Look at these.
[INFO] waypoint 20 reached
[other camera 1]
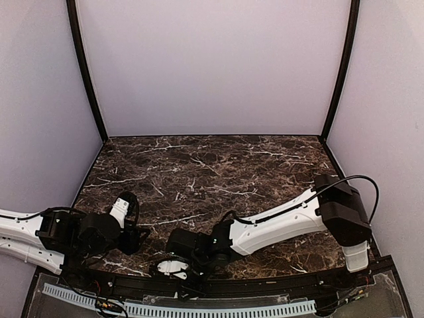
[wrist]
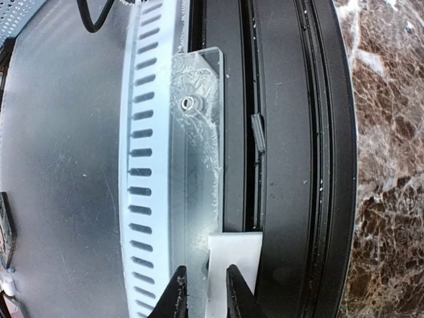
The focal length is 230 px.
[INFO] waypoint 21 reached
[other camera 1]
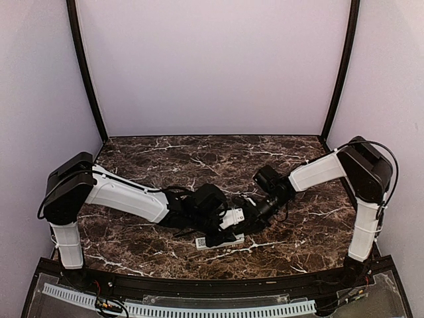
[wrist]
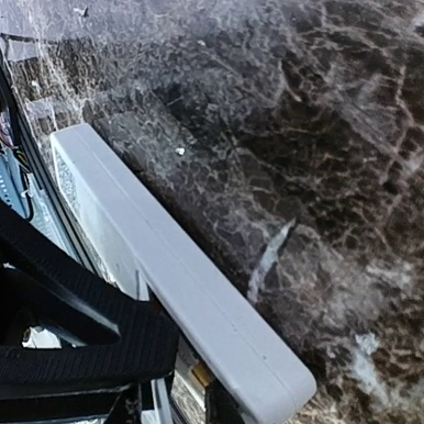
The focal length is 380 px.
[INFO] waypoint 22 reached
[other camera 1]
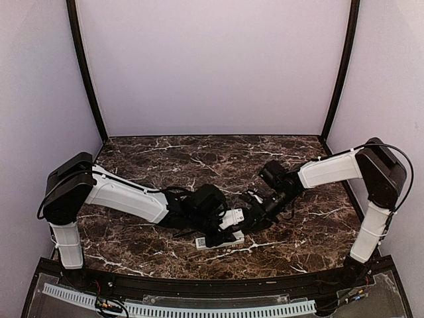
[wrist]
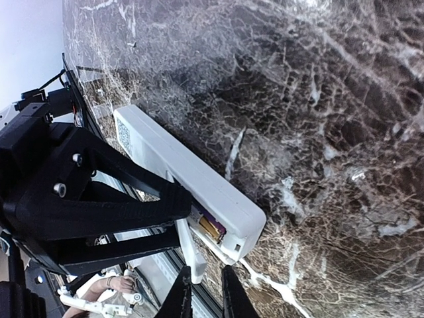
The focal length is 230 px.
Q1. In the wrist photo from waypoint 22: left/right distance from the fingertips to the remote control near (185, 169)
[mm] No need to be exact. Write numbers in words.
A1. left by twelve millimetres

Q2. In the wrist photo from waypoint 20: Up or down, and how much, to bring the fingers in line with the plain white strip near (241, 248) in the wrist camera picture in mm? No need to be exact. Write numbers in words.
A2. up by nine millimetres

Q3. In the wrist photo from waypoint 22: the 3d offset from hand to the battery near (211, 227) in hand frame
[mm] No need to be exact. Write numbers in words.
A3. right by two millimetres, up by five millimetres and forward by twenty-seven millimetres

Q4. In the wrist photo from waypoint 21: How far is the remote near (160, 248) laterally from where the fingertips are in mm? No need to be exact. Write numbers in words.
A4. left by four millimetres

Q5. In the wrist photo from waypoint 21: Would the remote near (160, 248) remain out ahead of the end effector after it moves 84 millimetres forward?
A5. no

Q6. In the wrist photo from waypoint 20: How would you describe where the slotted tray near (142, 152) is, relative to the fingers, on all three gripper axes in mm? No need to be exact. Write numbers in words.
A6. left by thirty-six millimetres, up by thirty-seven millimetres and forward by fifty-one millimetres

